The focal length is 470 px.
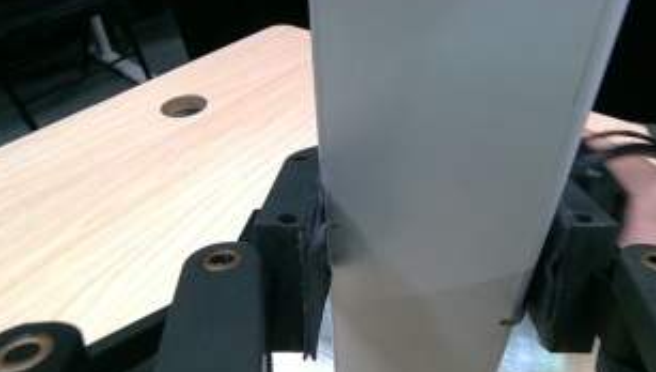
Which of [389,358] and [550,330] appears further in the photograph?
[389,358]

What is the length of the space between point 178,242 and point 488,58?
13.34 inches

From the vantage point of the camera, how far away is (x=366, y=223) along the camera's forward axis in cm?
8.7

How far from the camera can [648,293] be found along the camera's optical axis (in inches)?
2.37

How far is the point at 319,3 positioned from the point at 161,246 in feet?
1.091

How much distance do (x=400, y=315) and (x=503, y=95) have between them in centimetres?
5.5

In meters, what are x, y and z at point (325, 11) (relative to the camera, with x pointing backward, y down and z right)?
(-0.066, -0.025, 0.000)

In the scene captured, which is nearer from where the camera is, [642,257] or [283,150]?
[642,257]

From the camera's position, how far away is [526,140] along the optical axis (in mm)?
68

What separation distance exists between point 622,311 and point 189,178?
0.399 metres

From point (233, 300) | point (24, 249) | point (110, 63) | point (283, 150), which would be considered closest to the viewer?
point (233, 300)

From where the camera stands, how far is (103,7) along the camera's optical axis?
146.9 centimetres

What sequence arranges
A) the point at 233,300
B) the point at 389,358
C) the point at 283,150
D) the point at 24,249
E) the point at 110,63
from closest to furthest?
the point at 233,300 < the point at 389,358 < the point at 24,249 < the point at 283,150 < the point at 110,63

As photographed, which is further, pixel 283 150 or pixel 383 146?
pixel 283 150

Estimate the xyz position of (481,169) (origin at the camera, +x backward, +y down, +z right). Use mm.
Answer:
(-74, -3, 25)

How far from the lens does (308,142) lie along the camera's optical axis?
46.2cm

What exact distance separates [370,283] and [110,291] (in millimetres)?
292

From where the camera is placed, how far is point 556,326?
8.1cm

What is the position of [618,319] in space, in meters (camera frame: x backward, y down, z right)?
(-0.069, 0.021, 0.046)

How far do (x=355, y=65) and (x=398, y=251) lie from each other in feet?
0.124

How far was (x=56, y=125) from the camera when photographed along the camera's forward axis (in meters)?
0.509

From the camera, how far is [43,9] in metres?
1.392

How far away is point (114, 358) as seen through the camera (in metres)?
0.069
